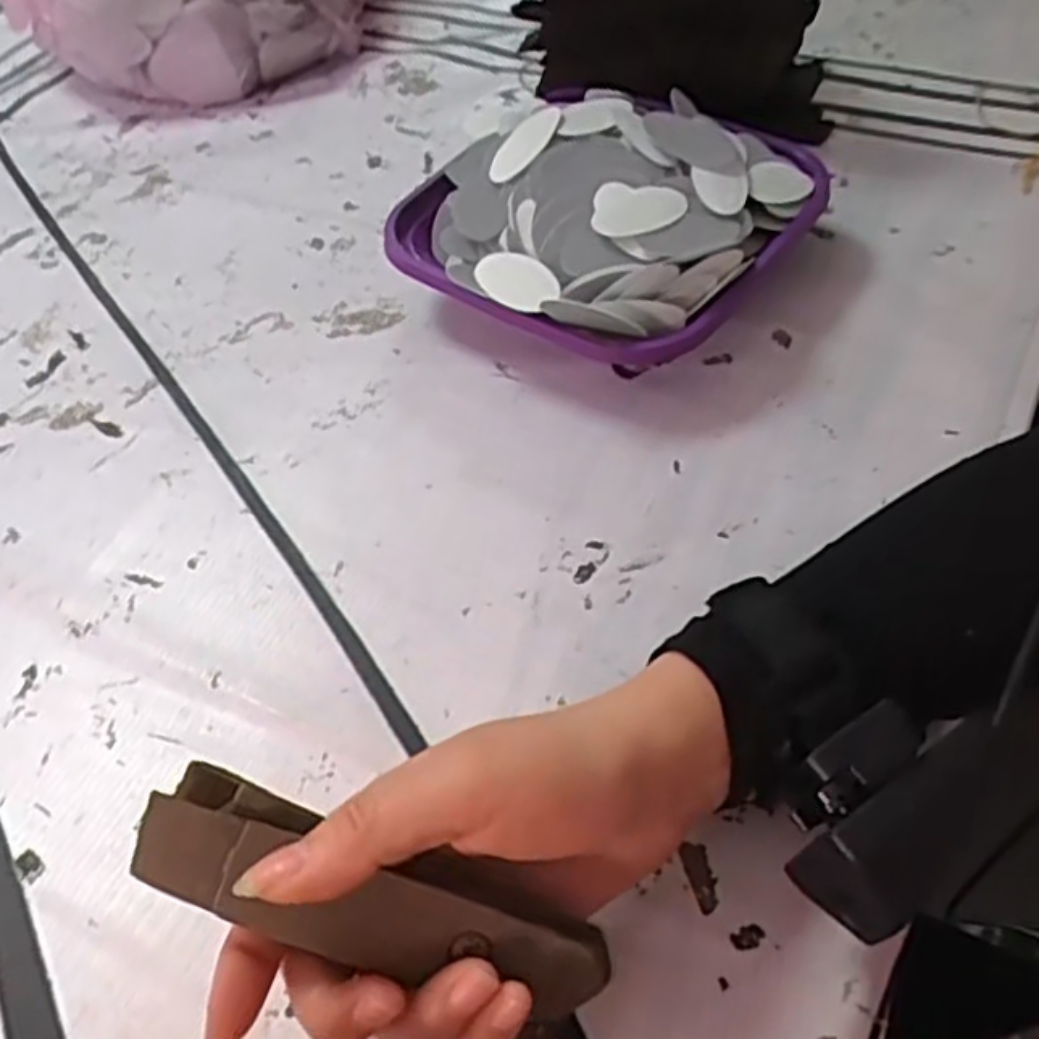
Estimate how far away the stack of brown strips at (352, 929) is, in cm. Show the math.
Edge pixels: (142, 819), (609, 982)
Actual size ≈ 13.0 cm
Apparent size = sqrt((609 - 142)^2 + (982 - 819)^2) = 495 px
Focal length ≈ 940 px
Distance from the camera = focal length * actual size / apparent size = 940 * 13.0 / 495 = 24.7 cm
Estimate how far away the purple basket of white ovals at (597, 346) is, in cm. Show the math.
Edge pixels: (384, 254), (829, 194)
Actual size ≈ 22.8 cm
Apparent size = sqrt((829 - 384)^2 + (254 - 194)^2) = 449 px
Distance from the camera = focal length * actual size / apparent size = 940 * 22.8 / 449 = 47.7 cm
